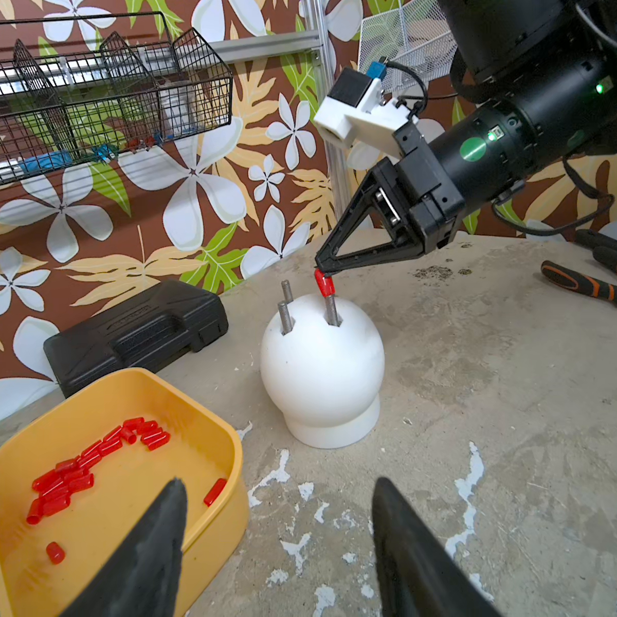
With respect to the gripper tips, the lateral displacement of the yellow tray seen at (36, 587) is 0.177 m to the left.
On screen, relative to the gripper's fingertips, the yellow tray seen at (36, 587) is lower.
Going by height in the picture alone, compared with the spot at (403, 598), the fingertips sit higher.
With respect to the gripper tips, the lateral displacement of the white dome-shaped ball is 0.032 m to the right.
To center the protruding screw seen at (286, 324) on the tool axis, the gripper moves 0.004 m to the right and 0.059 m down.
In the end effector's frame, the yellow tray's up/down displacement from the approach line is 0.196 m down.
